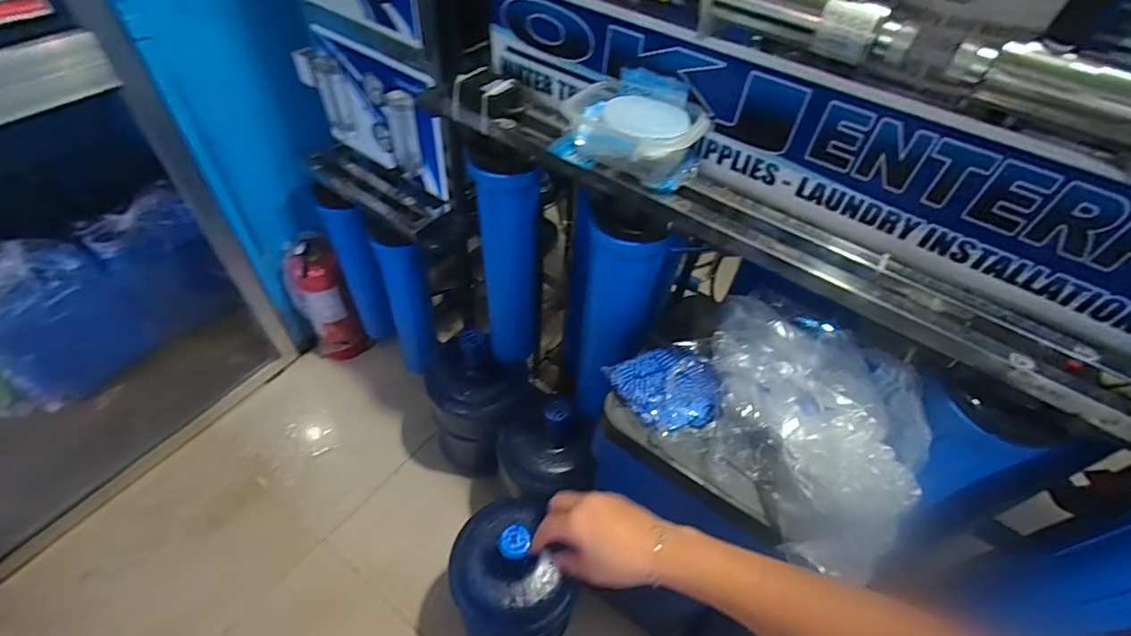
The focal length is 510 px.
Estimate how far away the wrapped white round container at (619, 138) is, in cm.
66.4
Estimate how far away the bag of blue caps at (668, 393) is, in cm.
70.8
